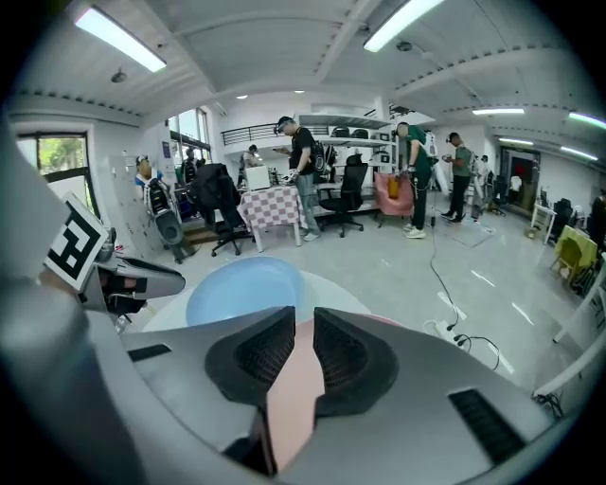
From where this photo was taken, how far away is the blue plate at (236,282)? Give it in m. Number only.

0.327

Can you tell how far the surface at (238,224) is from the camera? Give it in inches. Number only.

67.9

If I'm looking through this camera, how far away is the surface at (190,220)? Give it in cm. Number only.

294.4

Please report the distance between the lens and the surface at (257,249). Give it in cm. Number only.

184.0

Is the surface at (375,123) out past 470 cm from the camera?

No

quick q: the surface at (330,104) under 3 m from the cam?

No

